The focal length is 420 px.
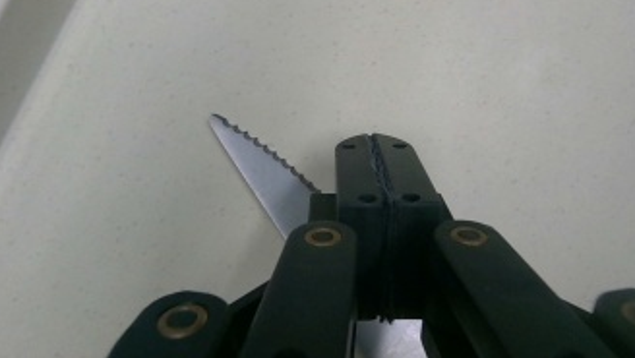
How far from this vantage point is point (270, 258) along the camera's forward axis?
10.7cm

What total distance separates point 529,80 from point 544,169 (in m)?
0.026

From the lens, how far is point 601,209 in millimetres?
112

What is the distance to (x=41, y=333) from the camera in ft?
0.335

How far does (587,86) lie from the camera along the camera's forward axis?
117mm

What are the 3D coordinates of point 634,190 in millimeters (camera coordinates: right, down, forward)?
(90, 3, 113)

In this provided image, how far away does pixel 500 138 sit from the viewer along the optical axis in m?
0.114

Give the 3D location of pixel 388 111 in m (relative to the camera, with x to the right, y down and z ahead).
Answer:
(0.019, -0.018, 0.113)

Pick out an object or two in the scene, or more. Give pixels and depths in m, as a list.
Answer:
- tray (529, 80): 0.116 m

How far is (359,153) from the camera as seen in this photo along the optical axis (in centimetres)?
9.2

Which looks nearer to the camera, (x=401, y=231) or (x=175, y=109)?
(x=401, y=231)

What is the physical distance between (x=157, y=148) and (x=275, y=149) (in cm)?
3.0

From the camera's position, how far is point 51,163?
0.107m

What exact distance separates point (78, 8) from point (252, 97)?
5.0cm

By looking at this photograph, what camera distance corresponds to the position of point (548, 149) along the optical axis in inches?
4.47

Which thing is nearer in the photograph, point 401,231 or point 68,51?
point 401,231

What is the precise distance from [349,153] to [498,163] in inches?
1.86
